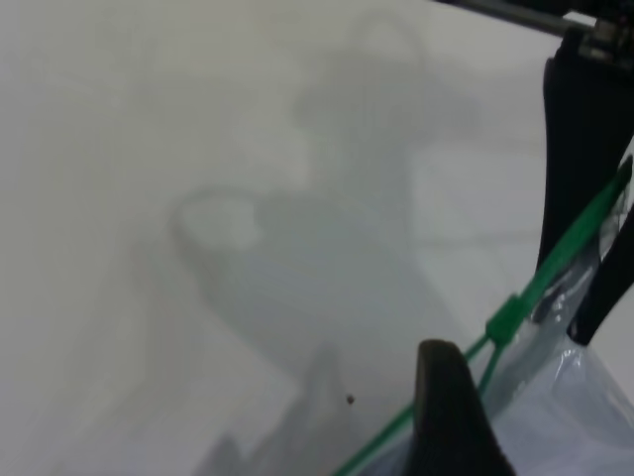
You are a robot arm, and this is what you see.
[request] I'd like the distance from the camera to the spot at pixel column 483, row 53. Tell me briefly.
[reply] It's 40.9 centimetres away.
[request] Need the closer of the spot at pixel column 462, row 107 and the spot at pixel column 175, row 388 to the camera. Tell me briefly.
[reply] The spot at pixel column 175, row 388 is in front.
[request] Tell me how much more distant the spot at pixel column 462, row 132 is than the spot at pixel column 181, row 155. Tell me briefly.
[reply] 5.4 centimetres, approximately.
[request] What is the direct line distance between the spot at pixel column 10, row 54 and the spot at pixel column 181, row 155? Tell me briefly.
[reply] About 10.8 centimetres apart.
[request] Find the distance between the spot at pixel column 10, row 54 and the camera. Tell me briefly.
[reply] Looks like 32.9 centimetres.
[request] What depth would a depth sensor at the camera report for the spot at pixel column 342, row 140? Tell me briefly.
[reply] Approximately 35.3 centimetres.
